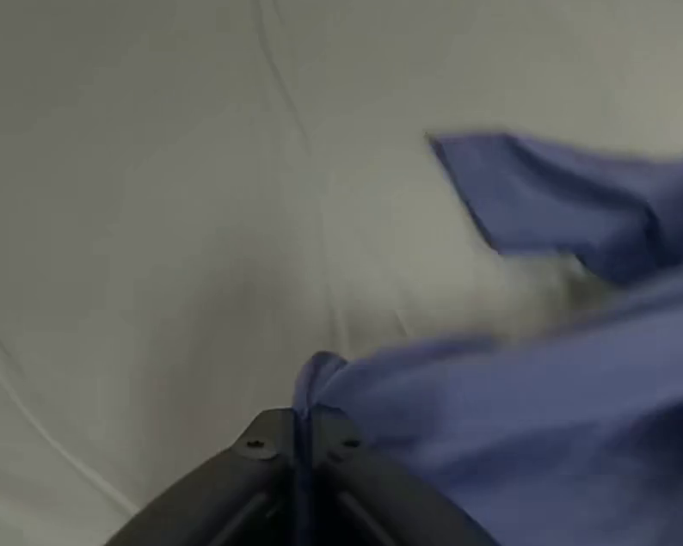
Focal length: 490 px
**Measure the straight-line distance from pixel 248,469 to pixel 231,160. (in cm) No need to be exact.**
30cm

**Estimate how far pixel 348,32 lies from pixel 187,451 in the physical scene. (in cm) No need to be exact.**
44cm

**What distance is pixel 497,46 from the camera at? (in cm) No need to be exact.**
52cm

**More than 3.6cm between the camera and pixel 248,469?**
Yes

